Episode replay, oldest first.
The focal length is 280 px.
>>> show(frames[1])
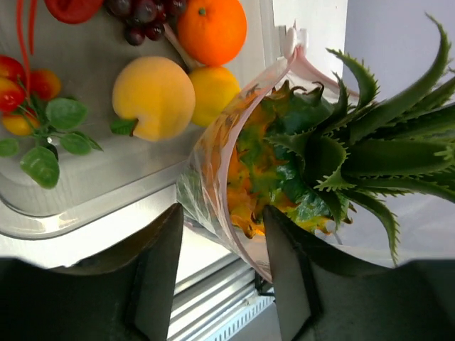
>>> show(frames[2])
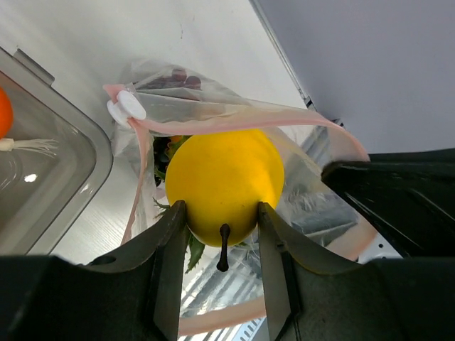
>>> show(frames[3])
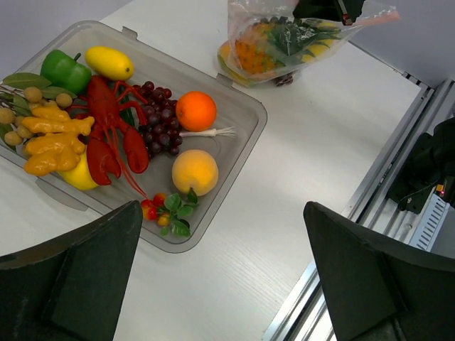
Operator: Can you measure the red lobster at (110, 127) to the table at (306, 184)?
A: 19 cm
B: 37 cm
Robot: B: 37 cm
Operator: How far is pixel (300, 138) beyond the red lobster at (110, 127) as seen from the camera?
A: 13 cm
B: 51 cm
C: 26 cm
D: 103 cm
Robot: A: 13 cm
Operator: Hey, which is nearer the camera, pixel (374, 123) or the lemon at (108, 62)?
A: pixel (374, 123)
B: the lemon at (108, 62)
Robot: B: the lemon at (108, 62)
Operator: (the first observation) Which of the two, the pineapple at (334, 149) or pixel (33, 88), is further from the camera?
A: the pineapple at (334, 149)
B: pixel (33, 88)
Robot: B: pixel (33, 88)
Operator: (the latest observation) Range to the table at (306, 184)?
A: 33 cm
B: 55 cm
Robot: B: 55 cm
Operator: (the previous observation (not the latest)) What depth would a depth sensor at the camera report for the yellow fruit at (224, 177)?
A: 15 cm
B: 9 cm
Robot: A: 15 cm
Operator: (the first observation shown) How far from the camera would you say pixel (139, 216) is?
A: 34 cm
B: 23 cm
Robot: A: 34 cm
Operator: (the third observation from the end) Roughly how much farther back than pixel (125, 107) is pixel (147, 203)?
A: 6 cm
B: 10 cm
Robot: B: 10 cm
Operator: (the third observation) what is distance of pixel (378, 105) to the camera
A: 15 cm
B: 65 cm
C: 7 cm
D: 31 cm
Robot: B: 65 cm
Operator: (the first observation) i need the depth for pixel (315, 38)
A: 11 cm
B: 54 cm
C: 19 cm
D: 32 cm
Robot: B: 54 cm
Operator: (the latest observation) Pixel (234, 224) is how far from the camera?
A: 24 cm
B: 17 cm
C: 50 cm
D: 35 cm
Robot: C: 50 cm
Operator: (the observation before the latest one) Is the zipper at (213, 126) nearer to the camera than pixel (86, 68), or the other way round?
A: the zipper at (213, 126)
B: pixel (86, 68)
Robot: A: the zipper at (213, 126)
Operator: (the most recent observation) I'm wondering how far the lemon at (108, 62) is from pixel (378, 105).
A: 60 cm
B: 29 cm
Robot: A: 60 cm
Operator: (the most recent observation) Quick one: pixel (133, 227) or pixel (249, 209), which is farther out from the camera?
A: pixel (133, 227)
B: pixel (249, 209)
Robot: B: pixel (249, 209)
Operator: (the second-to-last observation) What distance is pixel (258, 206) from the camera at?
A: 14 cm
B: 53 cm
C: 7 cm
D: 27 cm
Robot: A: 14 cm
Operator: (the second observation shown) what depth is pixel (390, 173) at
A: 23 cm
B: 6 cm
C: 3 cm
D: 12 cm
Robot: D: 12 cm
